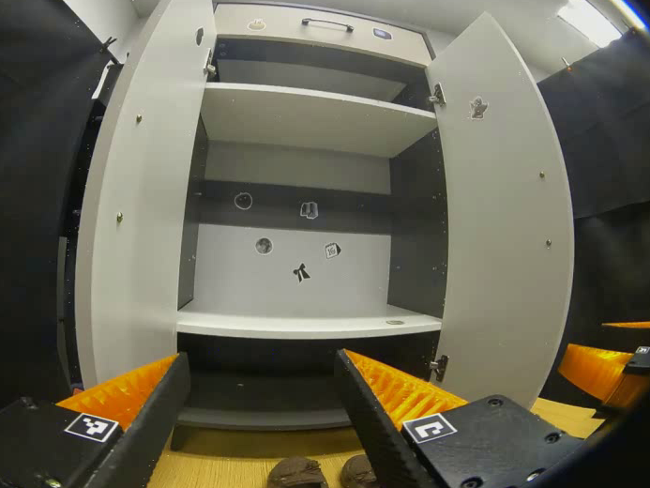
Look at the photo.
What's the distance from my viewpoint to the spot at [187, 302]?
A. 7.9 inches B. 23.0 inches C. 13.5 inches D. 39.3 inches
B
Depth reading at the spot at [309, 343]?
A. 27.2 inches B. 47.4 inches C. 15.6 inches D. 9.0 inches
A
Depth-wise, the spot at [359, 81] or the spot at [522, 191]: which comes first?
A. the spot at [522, 191] B. the spot at [359, 81]
A
Please report the distance between the lens and the spot at [154, 116].
A. 6.2 inches B. 9.1 inches
B
10 inches: is the spot at [209, 274] farther than that from the camera?
A. No B. Yes
B
So how far away from us is the spot at [232, 69] in this picture?
A. 13.9 inches B. 23.0 inches
B
